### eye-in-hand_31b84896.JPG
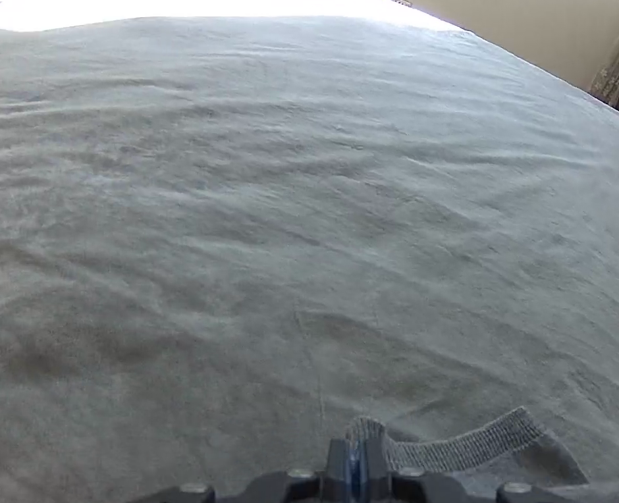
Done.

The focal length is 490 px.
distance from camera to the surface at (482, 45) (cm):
119
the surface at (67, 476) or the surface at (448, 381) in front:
surface at (67, 476)
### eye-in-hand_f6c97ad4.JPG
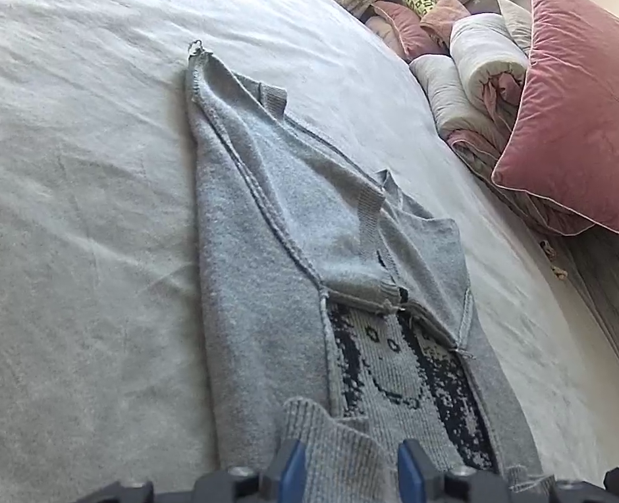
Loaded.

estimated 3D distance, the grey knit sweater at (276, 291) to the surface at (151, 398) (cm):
9
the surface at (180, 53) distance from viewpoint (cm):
37
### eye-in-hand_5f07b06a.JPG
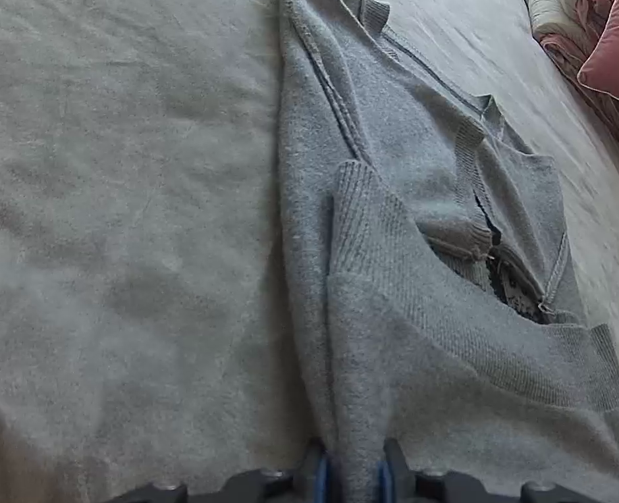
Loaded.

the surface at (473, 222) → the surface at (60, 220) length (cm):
22
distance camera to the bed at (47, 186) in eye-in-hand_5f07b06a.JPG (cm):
15
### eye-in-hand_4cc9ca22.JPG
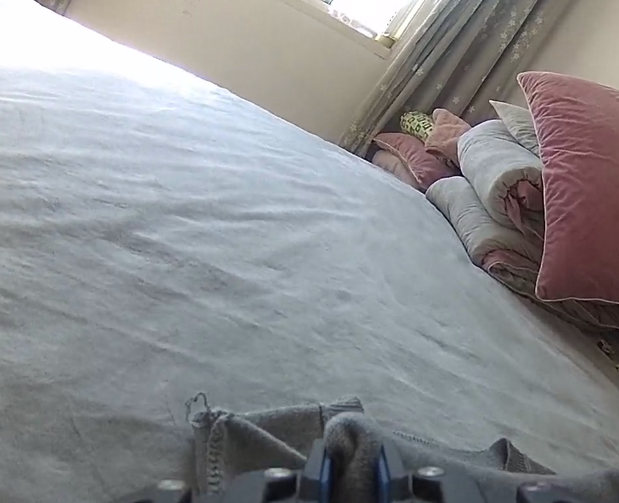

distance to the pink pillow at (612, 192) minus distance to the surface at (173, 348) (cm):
58
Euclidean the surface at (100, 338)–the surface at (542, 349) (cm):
64
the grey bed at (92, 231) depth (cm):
32
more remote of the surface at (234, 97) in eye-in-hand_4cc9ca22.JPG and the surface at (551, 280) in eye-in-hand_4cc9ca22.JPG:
surface at (234, 97) in eye-in-hand_4cc9ca22.JPG
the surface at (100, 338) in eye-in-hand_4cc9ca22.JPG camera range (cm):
23
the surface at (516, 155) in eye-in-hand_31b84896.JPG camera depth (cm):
57
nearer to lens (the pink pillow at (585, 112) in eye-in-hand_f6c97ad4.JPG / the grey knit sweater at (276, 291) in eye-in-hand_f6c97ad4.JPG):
grey knit sweater
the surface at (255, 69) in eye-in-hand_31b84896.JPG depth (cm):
54
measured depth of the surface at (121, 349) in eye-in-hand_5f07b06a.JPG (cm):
14
